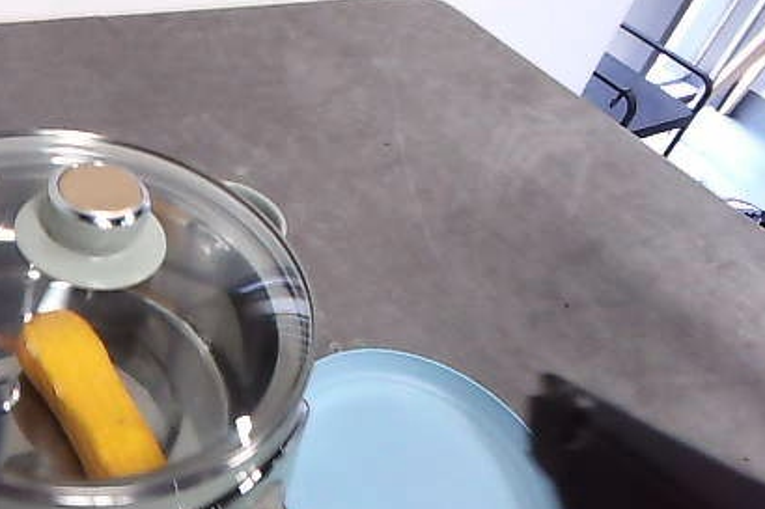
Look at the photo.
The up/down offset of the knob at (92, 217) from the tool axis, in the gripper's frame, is 2.0 inches down.
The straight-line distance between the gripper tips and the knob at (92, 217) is 10.0 inches.
